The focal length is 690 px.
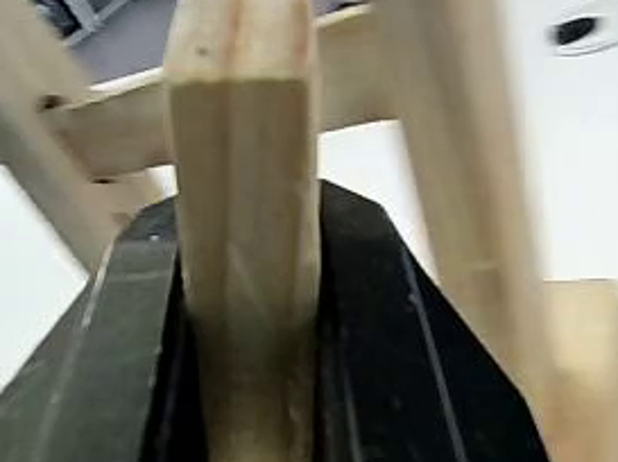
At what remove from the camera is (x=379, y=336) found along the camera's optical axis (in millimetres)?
65

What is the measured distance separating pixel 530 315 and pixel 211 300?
109mm

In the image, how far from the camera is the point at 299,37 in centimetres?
6.0

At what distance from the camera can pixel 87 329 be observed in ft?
0.212

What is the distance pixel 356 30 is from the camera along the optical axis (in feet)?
0.428

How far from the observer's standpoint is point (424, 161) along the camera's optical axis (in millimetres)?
133

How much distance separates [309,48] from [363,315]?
2.6cm

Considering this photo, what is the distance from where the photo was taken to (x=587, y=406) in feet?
0.615

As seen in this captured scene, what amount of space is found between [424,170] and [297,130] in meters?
0.079

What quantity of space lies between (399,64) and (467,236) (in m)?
0.038

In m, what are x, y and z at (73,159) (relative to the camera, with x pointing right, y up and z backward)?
(-0.069, 0.021, -0.196)

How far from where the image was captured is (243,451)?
80mm

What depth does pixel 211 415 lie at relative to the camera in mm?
76

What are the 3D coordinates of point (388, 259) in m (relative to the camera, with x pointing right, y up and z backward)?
(0.008, -0.003, -0.073)

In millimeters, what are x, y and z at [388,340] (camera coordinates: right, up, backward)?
(7, -10, -65)

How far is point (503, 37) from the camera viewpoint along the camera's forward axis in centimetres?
13.3
